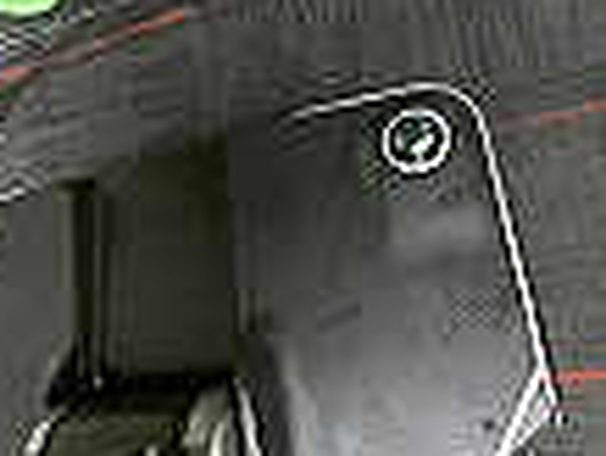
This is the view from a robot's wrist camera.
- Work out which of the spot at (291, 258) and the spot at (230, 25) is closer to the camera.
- The spot at (291, 258).
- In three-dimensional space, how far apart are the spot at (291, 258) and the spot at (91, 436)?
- 0.23 meters.
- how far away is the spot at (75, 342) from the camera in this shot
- 0.48 meters.
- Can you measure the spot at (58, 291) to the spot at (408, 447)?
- 0.38 meters.
